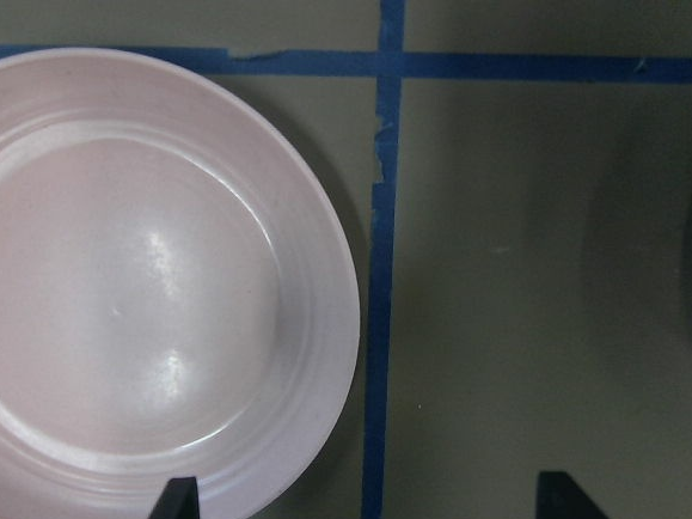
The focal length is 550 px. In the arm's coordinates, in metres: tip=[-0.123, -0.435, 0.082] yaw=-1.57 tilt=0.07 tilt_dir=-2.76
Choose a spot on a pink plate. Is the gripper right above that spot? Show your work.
Pink plate: pixel (146, 287)
Going straight down, the gripper lands at: (348, 402)
Offset right in the picture ≈ -0.084 m
Offset up in the picture ≈ 0.046 m
Picture right, in the arm's axes = (cos(yaw), sin(yaw)) = (cos(-1.57), sin(-1.57)) = (0.001, -1.000)
Picture up, in the arm's axes = (-sin(yaw), cos(yaw)) = (1.000, 0.001)
Move = offset right × picture right + offset up × picture up = -0.084 × (0.001, -1.000) + 0.046 × (1.000, 0.001) = (0.046, 0.084) m
Goal = tip + move = (-0.123, -0.435) + (0.046, 0.084) = (-0.077, -0.351) m
Length of the move = √(0.046² + 0.084²) = 0.096 m
Lined up (within 0.02 m)? 0.096 ≥ 0.02, so no
